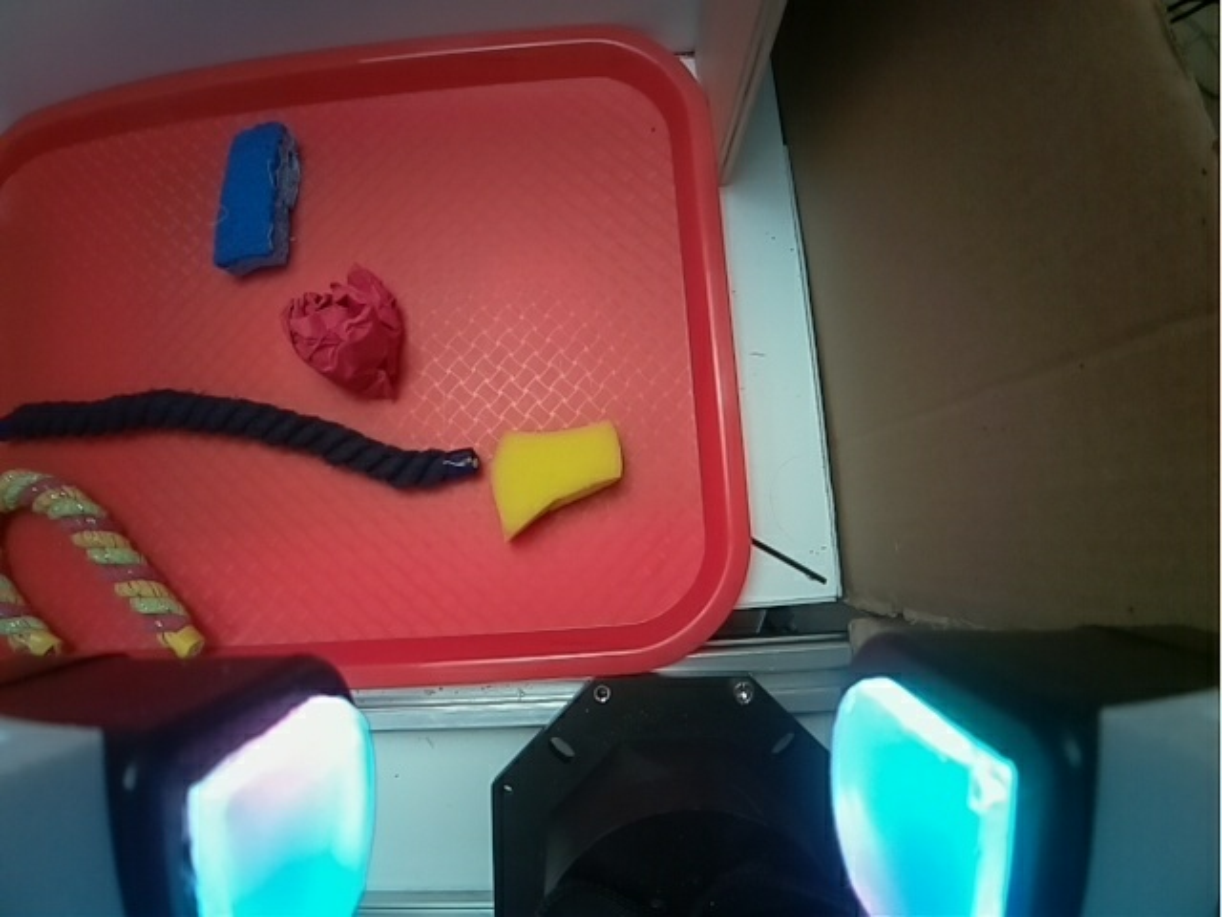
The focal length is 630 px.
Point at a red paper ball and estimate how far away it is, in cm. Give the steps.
Position in the image: (352, 333)
Endpoints: (326, 289), (384, 397)
Span in pixels = sqrt((384 - 326)**2 + (397 - 289)**2) = 123 px
Physical span ~ 5.3 cm
Distance from the camera = focal length * physical span / span in pixels = 630 * 5.3 / 123 = 27.1 cm
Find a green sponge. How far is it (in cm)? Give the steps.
Position in the image: (554, 472)
Endpoints: (493, 494), (616, 429)
Span in pixels = sqrt((616 - 493)**2 + (494 - 429)**2) = 139 px
Physical span ~ 6.1 cm
Distance from the camera = focal length * physical span / span in pixels = 630 * 6.1 / 139 = 27.6 cm
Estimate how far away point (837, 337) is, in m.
0.28
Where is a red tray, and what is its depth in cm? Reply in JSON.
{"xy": [709, 287], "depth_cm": 28.8}
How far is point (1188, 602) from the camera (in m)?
0.12
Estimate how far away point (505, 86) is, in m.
0.31
